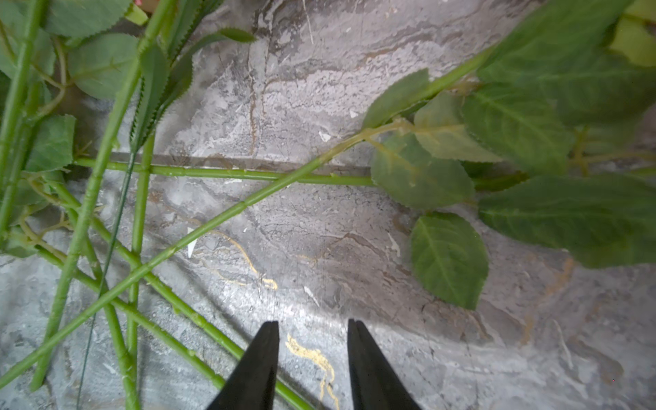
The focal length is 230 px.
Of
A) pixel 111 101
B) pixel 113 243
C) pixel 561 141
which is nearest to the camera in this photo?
pixel 561 141

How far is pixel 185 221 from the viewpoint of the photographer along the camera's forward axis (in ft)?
0.503

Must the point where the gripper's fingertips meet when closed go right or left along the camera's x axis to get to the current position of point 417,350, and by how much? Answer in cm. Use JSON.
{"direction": "right", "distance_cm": 5.6}

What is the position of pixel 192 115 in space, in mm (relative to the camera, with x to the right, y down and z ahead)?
(-81, -53, 151)

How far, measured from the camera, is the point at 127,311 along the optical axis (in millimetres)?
142

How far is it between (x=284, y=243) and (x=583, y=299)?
154mm

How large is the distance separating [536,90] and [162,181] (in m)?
0.215

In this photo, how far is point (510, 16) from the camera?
11.6 centimetres

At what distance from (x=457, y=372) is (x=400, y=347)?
0.101ft

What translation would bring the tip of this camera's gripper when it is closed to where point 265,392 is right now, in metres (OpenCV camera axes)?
(-0.016, 0.007, -0.021)

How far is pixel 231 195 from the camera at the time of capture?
5.77 inches

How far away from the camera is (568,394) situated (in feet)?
0.374

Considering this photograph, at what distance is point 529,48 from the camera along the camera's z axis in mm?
103

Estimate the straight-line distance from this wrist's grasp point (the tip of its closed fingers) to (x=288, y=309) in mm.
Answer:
50

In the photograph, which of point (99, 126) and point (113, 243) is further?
point (99, 126)

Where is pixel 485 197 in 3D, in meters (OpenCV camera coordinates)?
(0.080, -0.002, 0.107)

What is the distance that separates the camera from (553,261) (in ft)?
0.374

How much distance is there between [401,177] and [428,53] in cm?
6.9

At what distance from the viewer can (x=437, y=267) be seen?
0.379ft

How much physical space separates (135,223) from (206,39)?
0.107 metres

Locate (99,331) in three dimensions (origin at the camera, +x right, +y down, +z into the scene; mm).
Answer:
(-159, 89, 169)

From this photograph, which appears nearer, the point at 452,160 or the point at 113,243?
the point at 452,160

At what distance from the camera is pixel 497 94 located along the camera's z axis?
0.353 ft

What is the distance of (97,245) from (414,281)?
219mm

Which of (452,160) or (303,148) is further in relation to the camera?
(303,148)

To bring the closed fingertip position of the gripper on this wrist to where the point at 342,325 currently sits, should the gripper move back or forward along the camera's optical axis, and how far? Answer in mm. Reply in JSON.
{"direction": "forward", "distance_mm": 39}

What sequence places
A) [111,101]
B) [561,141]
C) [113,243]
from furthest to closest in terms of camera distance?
1. [111,101]
2. [113,243]
3. [561,141]
